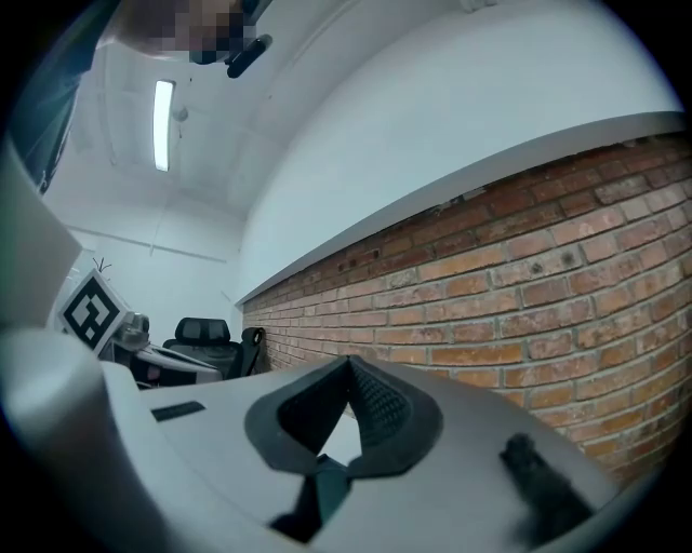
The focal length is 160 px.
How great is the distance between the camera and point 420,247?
1.559 ft

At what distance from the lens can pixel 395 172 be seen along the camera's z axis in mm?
406

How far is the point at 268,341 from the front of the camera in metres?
1.263

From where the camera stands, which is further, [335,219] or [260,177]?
[260,177]

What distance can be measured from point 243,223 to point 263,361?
8.485 feet

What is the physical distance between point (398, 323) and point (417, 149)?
0.506 metres

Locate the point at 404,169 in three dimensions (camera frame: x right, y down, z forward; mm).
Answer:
(149, -290, 383)

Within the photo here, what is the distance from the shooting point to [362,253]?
2.116ft

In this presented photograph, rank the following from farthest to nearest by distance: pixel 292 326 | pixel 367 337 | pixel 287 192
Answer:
1. pixel 287 192
2. pixel 292 326
3. pixel 367 337

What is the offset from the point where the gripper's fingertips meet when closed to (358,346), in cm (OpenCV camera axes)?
(4.0, 20.7, 47.3)

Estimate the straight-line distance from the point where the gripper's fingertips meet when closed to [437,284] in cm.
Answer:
40.2

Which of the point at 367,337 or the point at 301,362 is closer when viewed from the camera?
the point at 367,337

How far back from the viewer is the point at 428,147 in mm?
335

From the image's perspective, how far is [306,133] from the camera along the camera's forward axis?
3.857 feet

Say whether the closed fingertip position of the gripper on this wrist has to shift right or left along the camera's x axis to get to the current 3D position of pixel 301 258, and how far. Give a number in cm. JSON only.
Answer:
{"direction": "left", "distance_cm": 21.6}

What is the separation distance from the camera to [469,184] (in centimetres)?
31.6

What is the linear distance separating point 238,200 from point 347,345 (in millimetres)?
3110

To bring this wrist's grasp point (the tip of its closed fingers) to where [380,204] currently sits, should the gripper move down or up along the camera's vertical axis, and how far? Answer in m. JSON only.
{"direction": "up", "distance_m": 0.253}

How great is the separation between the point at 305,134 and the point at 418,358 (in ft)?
5.979

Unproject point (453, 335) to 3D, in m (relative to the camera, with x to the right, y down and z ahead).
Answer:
(0.266, 0.151, 0.364)

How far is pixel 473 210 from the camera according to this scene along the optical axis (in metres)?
0.369

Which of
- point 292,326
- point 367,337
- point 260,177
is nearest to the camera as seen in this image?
point 367,337

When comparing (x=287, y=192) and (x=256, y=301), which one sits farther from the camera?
(x=256, y=301)

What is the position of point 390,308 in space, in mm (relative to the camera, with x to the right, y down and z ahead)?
(134, 104, 518)

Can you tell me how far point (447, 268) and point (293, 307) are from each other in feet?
2.921

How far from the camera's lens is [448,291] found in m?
0.396

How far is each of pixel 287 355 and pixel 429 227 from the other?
1.076 m
